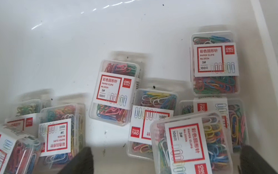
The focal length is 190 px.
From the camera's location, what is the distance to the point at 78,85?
28.6cm

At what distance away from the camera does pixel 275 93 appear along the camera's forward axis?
0.462 feet

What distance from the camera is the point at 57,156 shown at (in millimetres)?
252

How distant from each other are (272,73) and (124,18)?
0.21 meters

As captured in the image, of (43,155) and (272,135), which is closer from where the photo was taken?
(272,135)

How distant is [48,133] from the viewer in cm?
25.6

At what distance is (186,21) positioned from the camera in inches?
9.48

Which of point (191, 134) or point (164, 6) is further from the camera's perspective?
point (164, 6)

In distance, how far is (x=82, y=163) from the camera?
10.0 cm

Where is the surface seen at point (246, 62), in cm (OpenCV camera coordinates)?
(12.5, -2.6, 20.0)

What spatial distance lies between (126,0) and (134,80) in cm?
11.7

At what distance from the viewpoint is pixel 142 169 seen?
234 mm

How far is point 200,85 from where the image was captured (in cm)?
20.9

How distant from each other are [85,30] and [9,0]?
0.10m

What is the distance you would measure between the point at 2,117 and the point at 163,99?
232 mm

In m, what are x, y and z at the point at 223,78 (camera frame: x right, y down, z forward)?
(0.095, -0.009, 0.200)

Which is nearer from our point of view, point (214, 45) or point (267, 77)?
point (267, 77)

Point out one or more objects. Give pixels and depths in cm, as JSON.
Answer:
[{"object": "storage box", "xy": [95, 18], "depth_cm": 28.9}]
